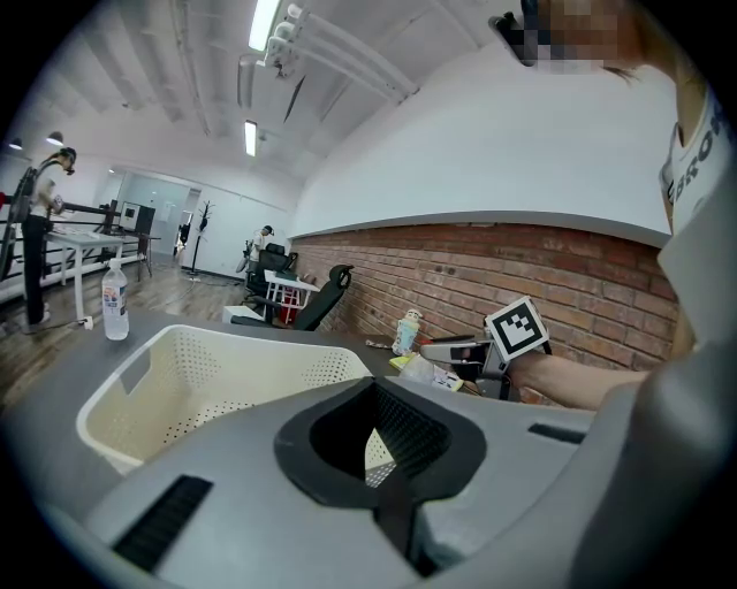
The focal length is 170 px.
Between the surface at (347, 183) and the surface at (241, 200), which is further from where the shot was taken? the surface at (241, 200)
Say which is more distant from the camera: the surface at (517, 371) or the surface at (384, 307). the surface at (384, 307)
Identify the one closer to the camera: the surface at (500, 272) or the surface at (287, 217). the surface at (500, 272)
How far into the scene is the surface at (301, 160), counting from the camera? 3.25m
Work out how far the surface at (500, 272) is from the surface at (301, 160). 4.44m
